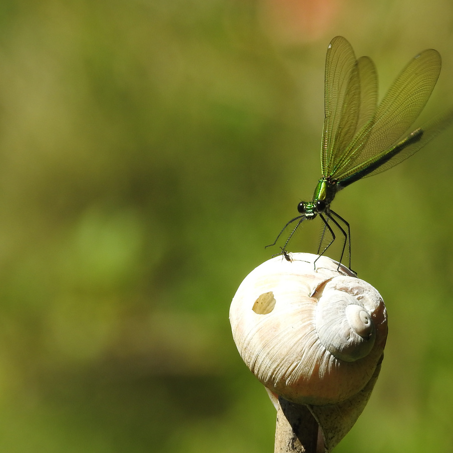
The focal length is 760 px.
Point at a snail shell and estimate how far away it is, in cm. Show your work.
Location: (309, 329)
Endpoints: (243, 282), (372, 376)
Apparent size = √((372 - 243)² + (376 - 282)²) = 160 px
Real size ≈ 3.5 cm
Distance = focal length · real size / apparent size = 760 · 3.5 / 160 = 16.6 cm
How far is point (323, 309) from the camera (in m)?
0.166
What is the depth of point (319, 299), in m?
0.169
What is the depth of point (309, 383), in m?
0.164
